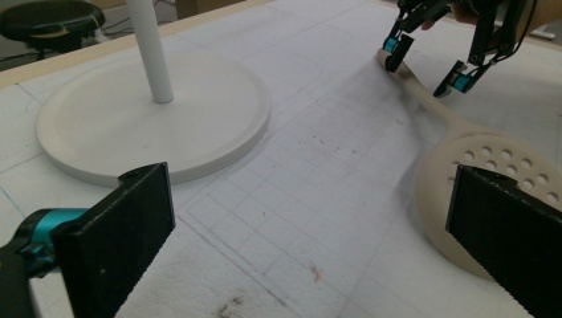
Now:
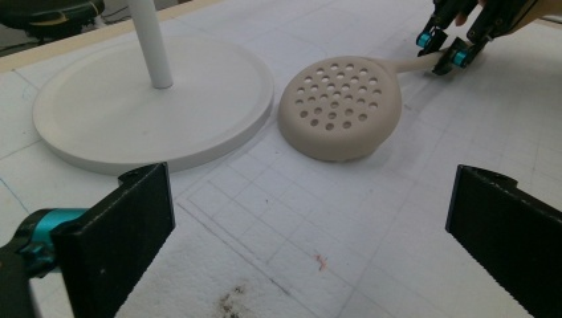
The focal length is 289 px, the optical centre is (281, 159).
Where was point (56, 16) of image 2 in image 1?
[57, 29]
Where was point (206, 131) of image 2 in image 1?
[205, 145]
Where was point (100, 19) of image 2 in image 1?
[99, 31]
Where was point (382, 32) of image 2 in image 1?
[376, 49]
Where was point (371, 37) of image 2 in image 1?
[365, 54]
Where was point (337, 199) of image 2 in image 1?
[332, 212]
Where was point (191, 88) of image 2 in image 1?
[191, 102]
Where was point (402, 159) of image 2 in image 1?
[394, 173]
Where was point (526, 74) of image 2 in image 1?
[513, 91]
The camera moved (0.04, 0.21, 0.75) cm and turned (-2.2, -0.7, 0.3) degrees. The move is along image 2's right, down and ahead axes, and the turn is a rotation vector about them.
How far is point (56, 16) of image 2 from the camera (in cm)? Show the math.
Match in image 1: (57, 29)
Lens distortion: small
Corrected for the turn = (57, 29) rotated by (2.2, 0.7, -0.3) degrees = (58, 18)
Parallax in x = 58 - 56 = 2 px, too small to triangulate
Depth by eye ≈ 88.7 cm
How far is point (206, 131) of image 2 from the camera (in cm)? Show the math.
Match in image 1: (205, 145)
Lens distortion: small
Corrected for the turn = (205, 145) rotated by (2.2, 0.7, -0.3) degrees = (208, 134)
Parallax in y = 134 - 131 = 3 px, too small to triangulate
Depth by eye ≈ 22.9 cm
